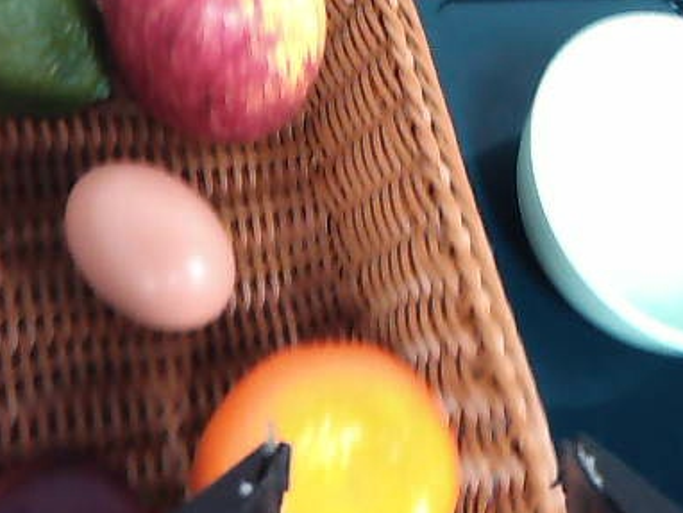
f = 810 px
The vector from the surface at (101, 429) to the surface at (333, 299) has a length of 0.090 metres.
Between the surface at (360, 499) and the surface at (101, 429), the one closer to the camera is the surface at (360, 499).
Along the camera's viewing axis, the surface at (333, 299) is 0.305 metres out.
Depth comparison of the surface at (333, 512) and the surface at (242, 106): the farther is the surface at (242, 106).
In this image, the depth of the surface at (115, 50) is roughly 0.272 metres.
The surface at (270, 77) sits 0.265 metres from the camera.
Between the surface at (270, 77) and the surface at (333, 512), the distance is 0.135 metres.
